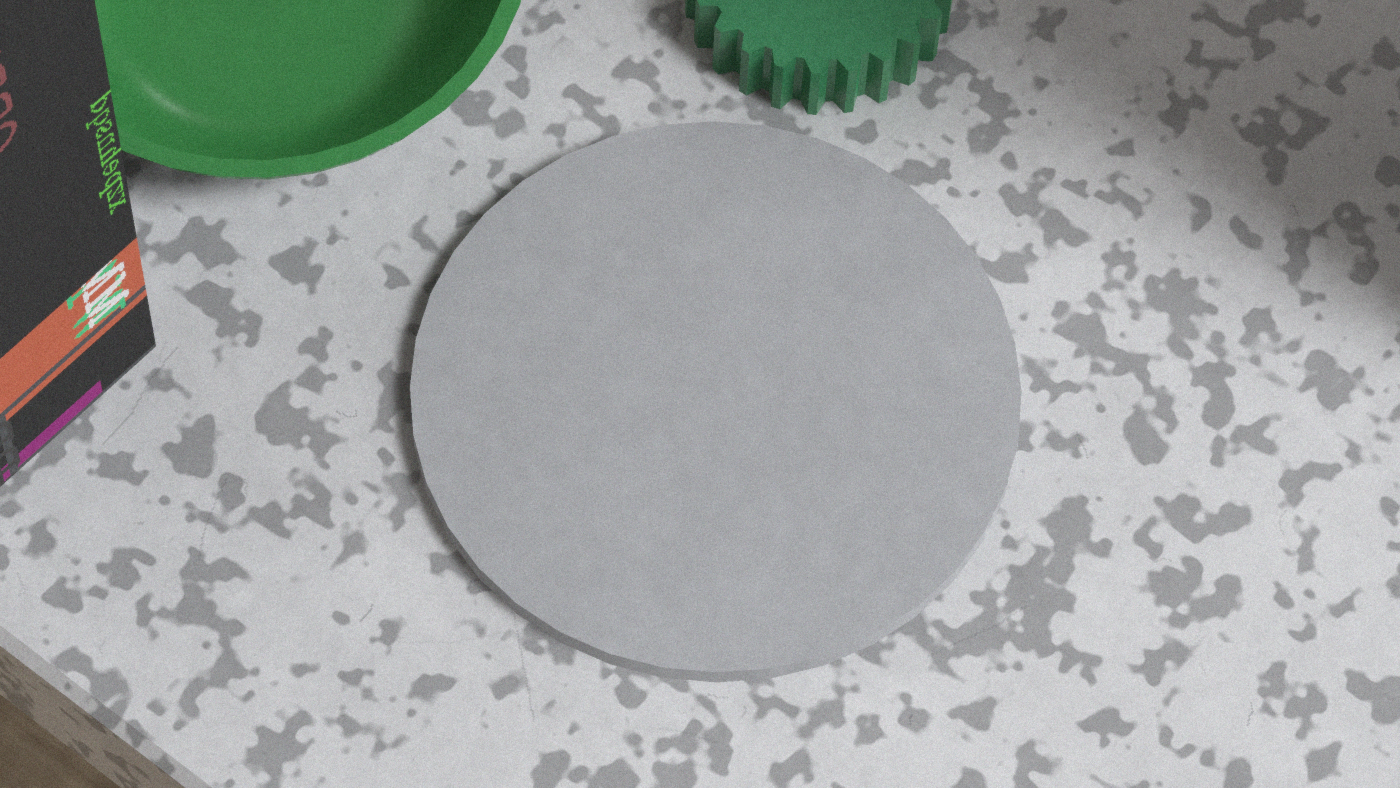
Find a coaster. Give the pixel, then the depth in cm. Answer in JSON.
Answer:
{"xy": [715, 401], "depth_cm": 72.2}

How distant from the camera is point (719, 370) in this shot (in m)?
0.72

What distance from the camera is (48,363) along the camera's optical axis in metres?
0.70

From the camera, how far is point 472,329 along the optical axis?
2.384ft

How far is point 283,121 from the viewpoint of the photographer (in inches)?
29.18

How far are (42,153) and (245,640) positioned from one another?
9.2 cm

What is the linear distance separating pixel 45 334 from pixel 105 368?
26 mm

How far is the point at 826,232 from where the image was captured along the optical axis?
2.413ft

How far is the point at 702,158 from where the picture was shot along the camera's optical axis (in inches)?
29.16

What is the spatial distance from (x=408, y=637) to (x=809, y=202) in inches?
3.73

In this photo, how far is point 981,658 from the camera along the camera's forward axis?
709mm

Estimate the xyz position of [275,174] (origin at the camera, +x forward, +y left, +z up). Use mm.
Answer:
(716, 64, 33)

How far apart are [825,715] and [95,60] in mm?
150

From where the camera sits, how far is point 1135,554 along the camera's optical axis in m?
0.72

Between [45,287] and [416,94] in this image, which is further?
[416,94]

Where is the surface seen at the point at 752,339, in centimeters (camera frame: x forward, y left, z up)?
(72.7, -0.8, 0.8)
